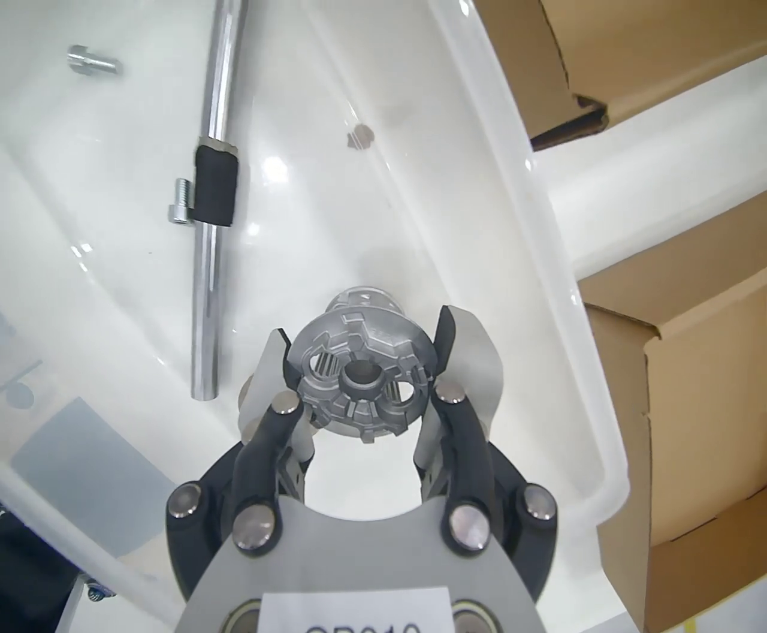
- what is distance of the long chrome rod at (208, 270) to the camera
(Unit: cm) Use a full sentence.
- The camera is separated from the long chrome rod at (208, 270) by 15.5 cm.
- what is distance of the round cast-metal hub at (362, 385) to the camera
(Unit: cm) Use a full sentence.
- The camera is separated from the round cast-metal hub at (362, 385) by 11.1 cm.
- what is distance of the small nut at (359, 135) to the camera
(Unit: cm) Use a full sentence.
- The camera is separated from the small nut at (359, 135) by 14.6 cm.
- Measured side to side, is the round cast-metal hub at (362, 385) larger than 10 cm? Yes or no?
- no
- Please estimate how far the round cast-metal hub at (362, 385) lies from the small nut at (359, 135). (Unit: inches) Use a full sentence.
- The segment joining the round cast-metal hub at (362, 385) and the small nut at (359, 135) has a length of 4.9 in.
